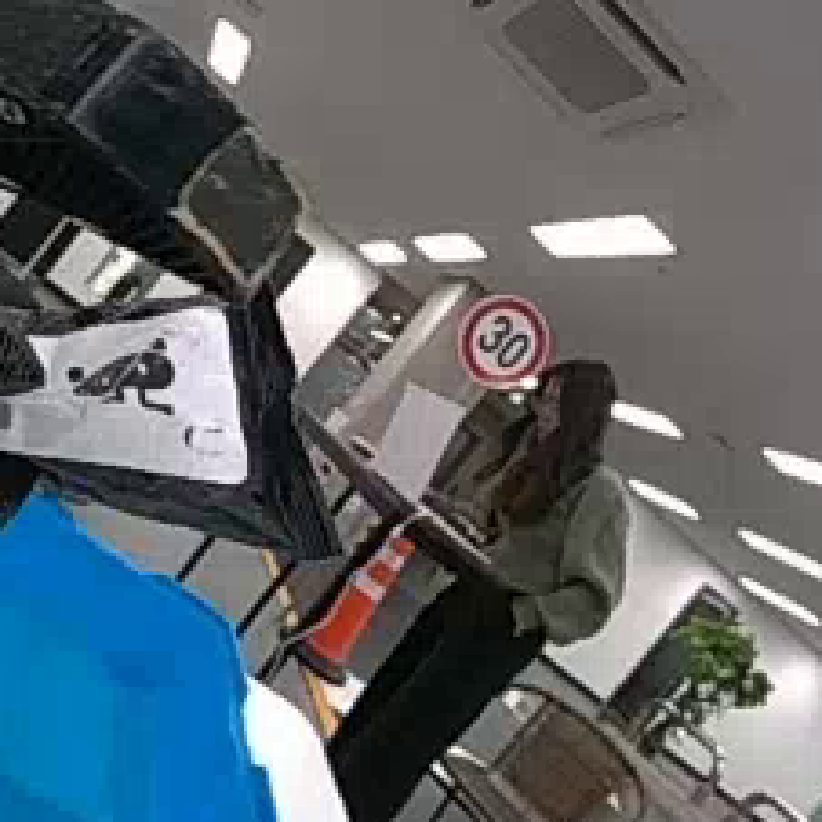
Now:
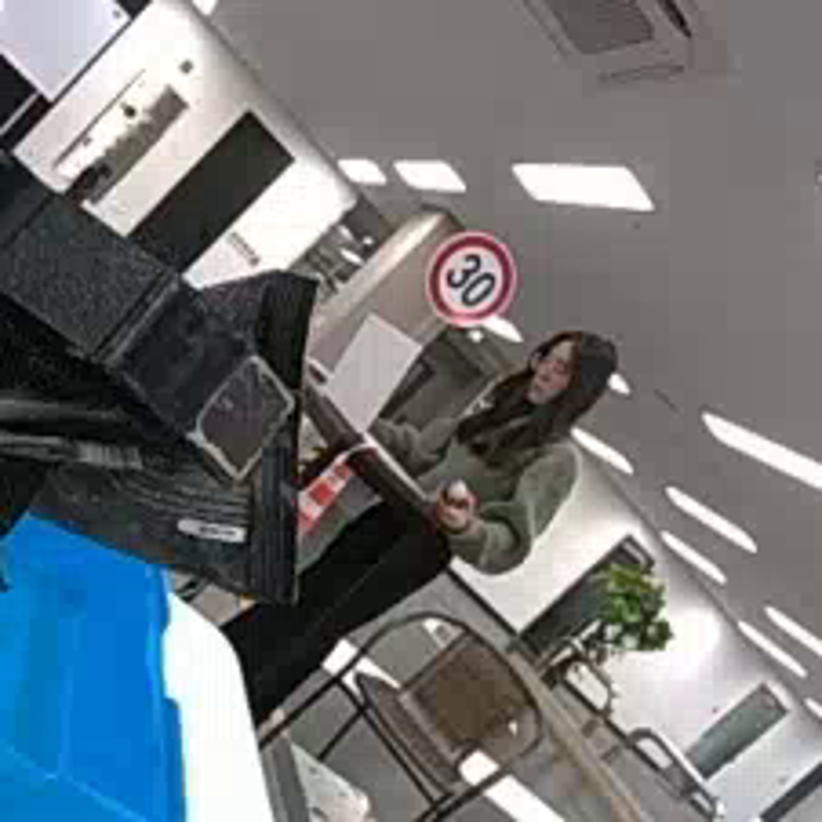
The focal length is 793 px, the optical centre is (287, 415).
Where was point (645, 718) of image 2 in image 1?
[758, 781]
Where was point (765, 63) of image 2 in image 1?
[764, 98]
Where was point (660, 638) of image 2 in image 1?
[759, 692]
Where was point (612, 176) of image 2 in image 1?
[631, 225]
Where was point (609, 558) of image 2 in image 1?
[688, 611]
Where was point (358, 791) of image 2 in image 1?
out of view
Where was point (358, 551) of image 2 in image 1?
[430, 630]
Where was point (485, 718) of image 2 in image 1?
[582, 793]
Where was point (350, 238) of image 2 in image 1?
[379, 317]
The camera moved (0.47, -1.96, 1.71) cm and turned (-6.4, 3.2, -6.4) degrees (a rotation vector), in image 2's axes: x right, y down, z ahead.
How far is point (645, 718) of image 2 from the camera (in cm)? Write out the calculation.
Same point in image 1: (758, 781)
Lens distortion: small
With the camera's turn undone = (758, 781) rotated by (6.4, -3.2, 6.4) degrees = (645, 713)
Shift in y = 713 - 718 = -5 px, too small to triangulate
Depth: about 629.9 cm
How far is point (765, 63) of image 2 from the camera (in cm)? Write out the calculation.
Same point in image 1: (764, 98)
Lens distortion: small
With the camera's turn undone = (764, 98) rotated by (6.4, -3.2, 6.4) degrees = (764, 58)
Shift in y = 58 - 63 = -5 px, too small to triangulate
Depth: about 251.3 cm
